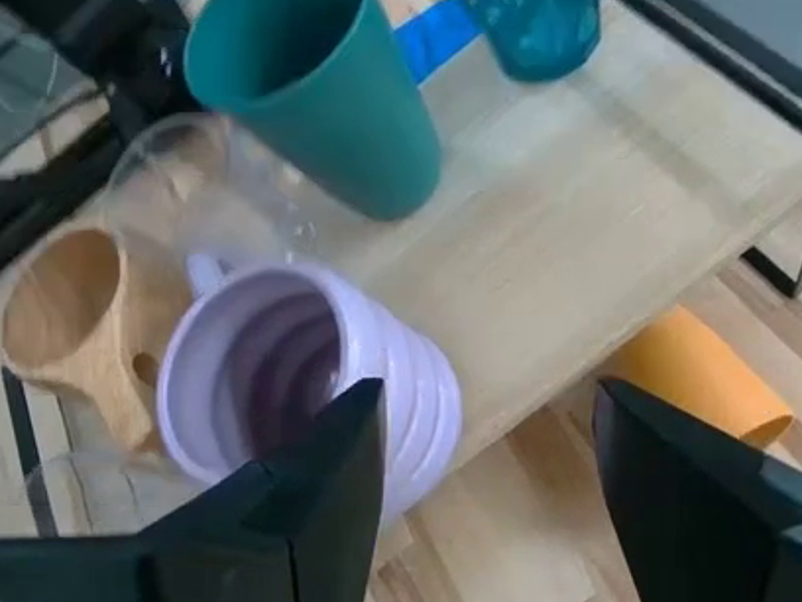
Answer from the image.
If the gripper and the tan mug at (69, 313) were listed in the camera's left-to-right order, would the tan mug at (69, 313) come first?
yes
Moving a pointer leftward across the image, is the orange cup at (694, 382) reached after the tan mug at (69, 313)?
no
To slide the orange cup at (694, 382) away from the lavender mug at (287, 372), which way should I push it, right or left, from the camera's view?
right
